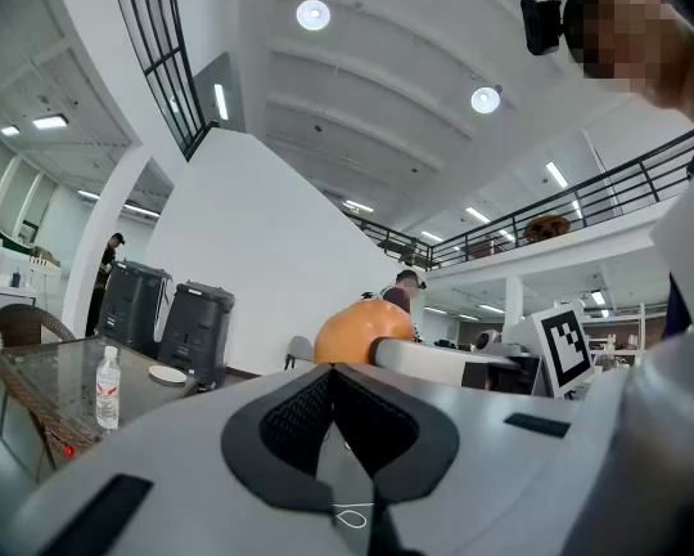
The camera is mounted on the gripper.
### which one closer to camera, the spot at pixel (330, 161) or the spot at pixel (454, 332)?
The spot at pixel (330, 161)

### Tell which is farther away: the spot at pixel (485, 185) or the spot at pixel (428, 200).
The spot at pixel (428, 200)

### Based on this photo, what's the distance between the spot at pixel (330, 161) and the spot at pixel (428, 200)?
346 cm

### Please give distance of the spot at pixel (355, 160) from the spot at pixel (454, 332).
755 cm

